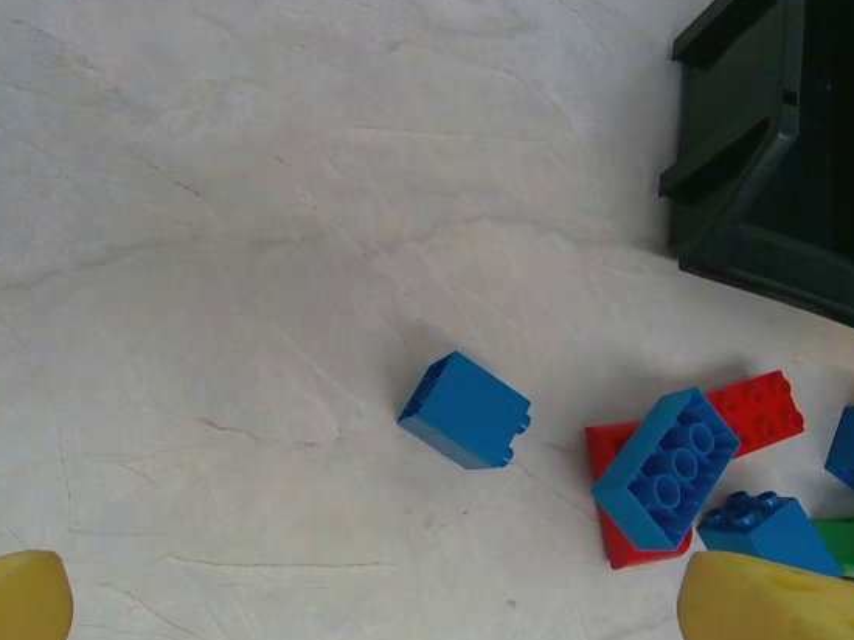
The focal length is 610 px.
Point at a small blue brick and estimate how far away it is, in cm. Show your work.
Location: (463, 410)
Endpoints: (443, 452), (494, 376)
Span in pixels = sqrt((494 - 443)**2 + (452 - 376)**2) = 92 px
Real span ~ 3.8 cm
Depth = focal length * real span / span in pixels = 610 * 3.8 / 92 = 25.2 cm
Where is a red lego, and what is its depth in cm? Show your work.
Location: (760, 410)
Endpoints: (745, 381), (769, 445)
Span in pixels = sqrt((769 - 745)**2 + (445 - 381)**2) = 68 px
Real span ~ 3.1 cm
Depth = focal length * real span / span in pixels = 610 * 3.1 / 68 = 27.8 cm
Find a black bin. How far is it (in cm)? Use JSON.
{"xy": [760, 72], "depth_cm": 26.5}
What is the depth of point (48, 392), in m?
0.237
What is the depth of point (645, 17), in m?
0.347
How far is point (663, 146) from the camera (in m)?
0.331
